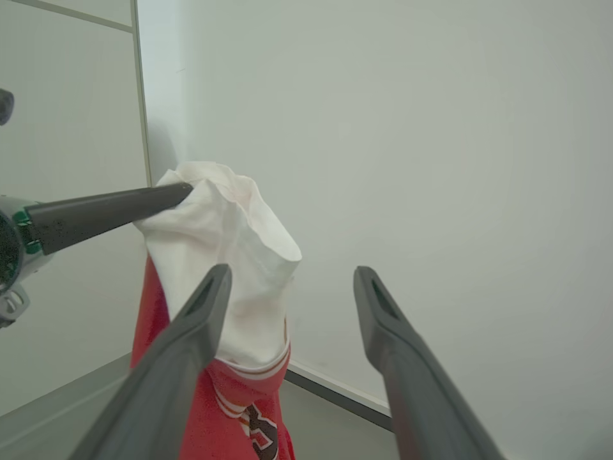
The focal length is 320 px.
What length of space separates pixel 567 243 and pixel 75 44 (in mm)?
985

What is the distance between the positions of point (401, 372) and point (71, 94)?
84.2 centimetres

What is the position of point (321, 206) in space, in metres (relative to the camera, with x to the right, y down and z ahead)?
(0.032, -0.053, 0.703)

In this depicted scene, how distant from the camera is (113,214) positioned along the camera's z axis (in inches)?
6.18

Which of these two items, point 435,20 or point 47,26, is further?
point 47,26

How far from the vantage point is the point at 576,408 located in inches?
19.33

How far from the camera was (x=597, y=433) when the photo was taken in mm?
478

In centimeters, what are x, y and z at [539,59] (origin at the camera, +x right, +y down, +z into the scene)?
(33.1, -24.4, 45.3)

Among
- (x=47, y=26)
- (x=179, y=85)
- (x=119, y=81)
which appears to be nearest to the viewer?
(x=47, y=26)

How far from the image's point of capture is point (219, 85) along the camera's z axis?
0.801 metres

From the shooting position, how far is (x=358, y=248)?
67.0cm

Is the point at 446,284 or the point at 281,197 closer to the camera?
the point at 446,284

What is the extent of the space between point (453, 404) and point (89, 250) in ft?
2.732

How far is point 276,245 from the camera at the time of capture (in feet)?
0.486

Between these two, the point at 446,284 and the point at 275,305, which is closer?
the point at 275,305

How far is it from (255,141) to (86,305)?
1.857 feet

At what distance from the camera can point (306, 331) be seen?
31.39 inches

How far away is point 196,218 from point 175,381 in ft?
0.386

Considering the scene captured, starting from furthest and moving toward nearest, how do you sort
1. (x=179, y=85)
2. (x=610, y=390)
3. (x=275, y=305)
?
(x=179, y=85)
(x=610, y=390)
(x=275, y=305)

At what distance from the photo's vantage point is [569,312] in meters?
0.479

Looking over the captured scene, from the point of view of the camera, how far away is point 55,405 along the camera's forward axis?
666 mm

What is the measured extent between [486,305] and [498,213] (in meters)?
0.163

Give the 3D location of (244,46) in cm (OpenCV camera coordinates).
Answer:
(-14.4, -42.0, 73.5)
